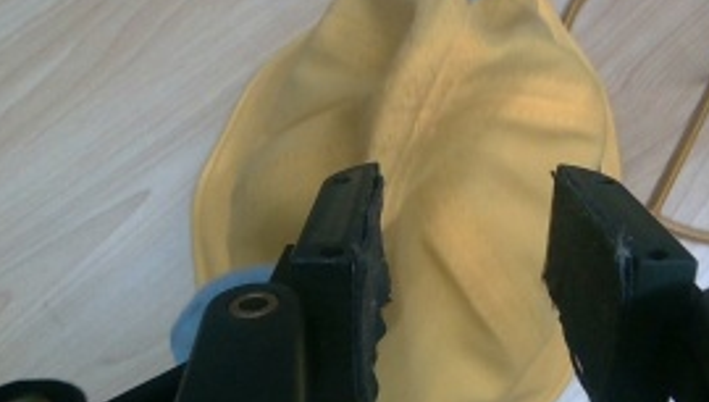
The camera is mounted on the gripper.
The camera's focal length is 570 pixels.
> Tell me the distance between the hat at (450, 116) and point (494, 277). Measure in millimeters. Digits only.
47
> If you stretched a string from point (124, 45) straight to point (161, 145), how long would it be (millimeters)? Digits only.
55
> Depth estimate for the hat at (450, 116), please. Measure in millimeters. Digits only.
151
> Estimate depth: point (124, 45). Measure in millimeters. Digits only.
284
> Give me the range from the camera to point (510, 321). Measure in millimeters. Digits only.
162
